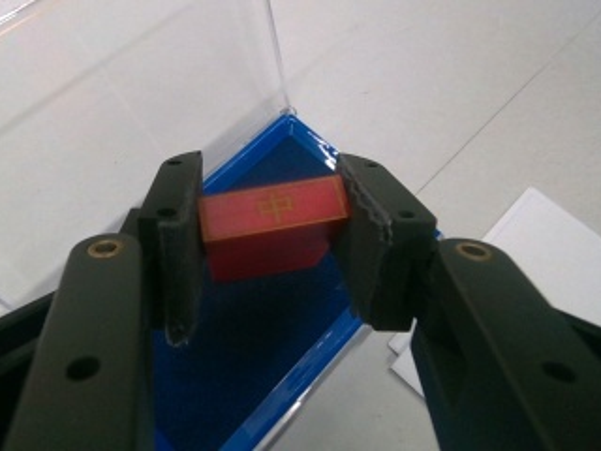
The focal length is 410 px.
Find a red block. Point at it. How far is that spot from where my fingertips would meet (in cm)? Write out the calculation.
Where the fingertips would meet: at (258, 208), depth ≈ 10.8 cm
Red block: at (271, 224), depth ≈ 9.7 cm
Forward = object depth − fingertip depth = 9.7 − 10.8 = -1.1 cm
Right of the fingertips ≈ 0.3 cm
Down from the fingertips ≈ 0.4 cm
Straight-line distance = √(forward² + right² + down²) = √((-1.1)² + 0.3² + 0.4²) = 1.2 cm
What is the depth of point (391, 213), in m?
0.080
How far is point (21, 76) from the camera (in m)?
0.207
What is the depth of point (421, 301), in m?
0.080
